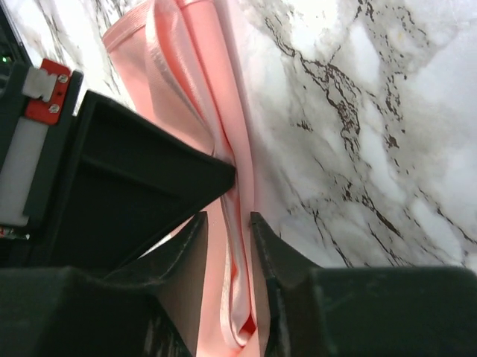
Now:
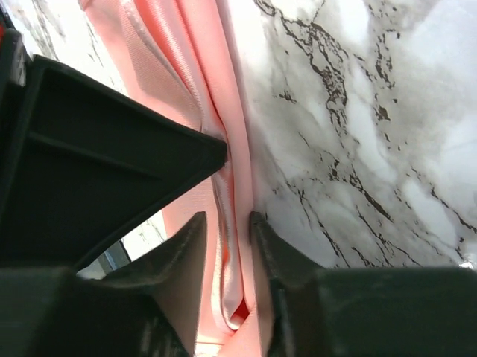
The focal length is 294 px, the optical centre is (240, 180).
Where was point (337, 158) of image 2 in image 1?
[351, 180]
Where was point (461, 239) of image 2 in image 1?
[466, 253]
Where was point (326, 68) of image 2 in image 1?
[341, 102]
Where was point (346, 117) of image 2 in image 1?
[359, 144]
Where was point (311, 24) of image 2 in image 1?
[327, 64]
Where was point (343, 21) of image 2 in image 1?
[356, 64]
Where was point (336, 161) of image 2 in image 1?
[349, 183]
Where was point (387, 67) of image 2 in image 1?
[396, 102]
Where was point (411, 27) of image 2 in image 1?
[416, 71]
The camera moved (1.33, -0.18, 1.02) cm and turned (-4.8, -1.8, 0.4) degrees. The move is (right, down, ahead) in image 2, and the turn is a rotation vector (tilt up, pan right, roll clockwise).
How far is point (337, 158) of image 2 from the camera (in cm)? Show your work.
Same point in image 1: (351, 180)
Lens distortion: small
Without the rotation = (351, 180) rotated by (4.8, 1.8, -0.4) degrees = (362, 154)
Disparity in x = 362 − 337 = 25 px
Pixels from centre = 362 − 240 = 122 px
Depth = (focal length × move right − pixels from centre × move ahead) / disparity = (294 × 1.33 − 122 × 1.02) / 25 = (391.02 − 124.44) / 25 = 266.58 / 25 = 10.7 cm
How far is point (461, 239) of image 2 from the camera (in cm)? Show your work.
Same point in image 1: (466, 253)
Lens distortion: small
Without the rotation = (466, 253) rotated by (4.8, 1.8, -0.4) degrees = (477, 227)
Disparity in x = 477 − 461 = 16 px
Pixels from centre = 477 − 240 = 237 px
Depth = (focal length × move right − pixels from centre × move ahead) / disparity = (294 × 1.33 − 237 × 1.02) / 16 = (391.02 − 241.74) / 16 = 149.28 / 16 = 9.3 cm
